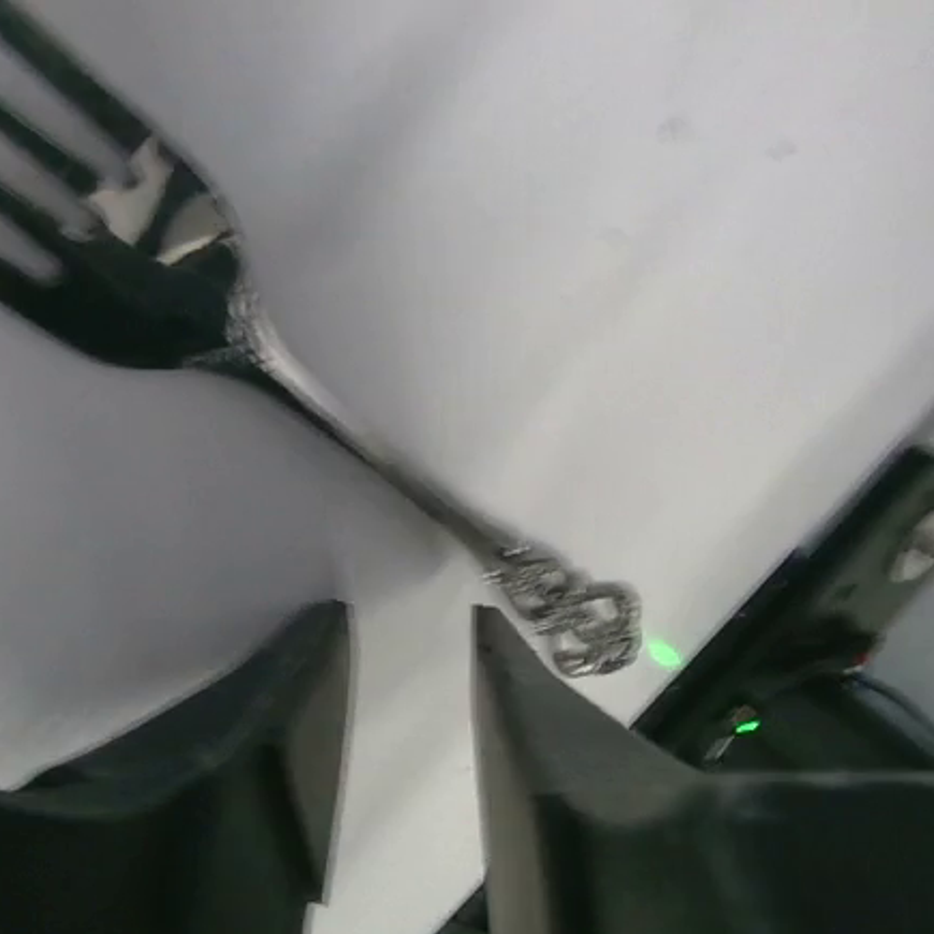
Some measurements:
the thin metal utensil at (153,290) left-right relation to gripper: left
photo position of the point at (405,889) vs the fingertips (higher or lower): lower
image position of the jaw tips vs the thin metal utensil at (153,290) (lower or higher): lower
